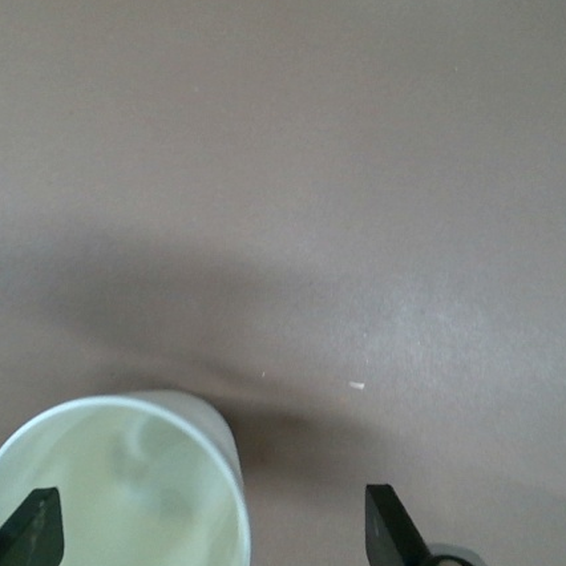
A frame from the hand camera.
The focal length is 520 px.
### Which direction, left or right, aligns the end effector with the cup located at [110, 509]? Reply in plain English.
In this image, the cup located at [110, 509] sits on the gripper's left.

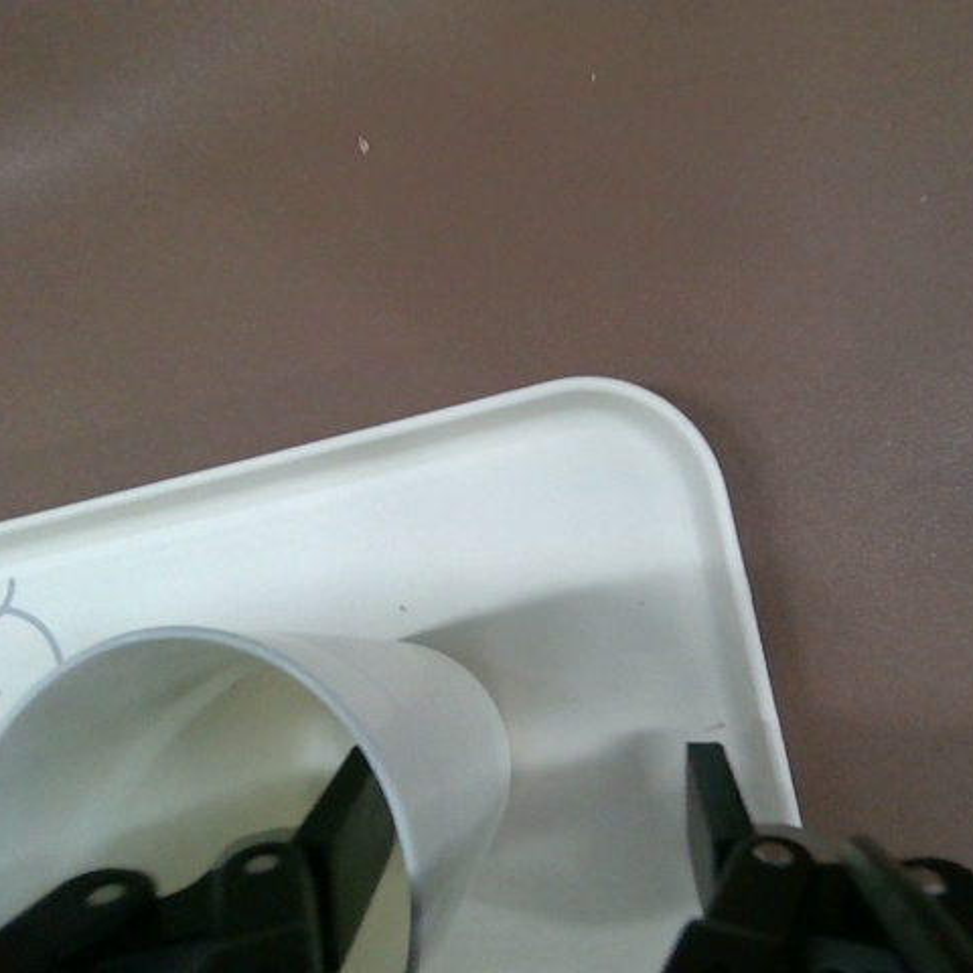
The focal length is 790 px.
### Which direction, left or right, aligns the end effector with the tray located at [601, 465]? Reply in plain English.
In this image, the tray located at [601, 465] sits on the gripper's right.

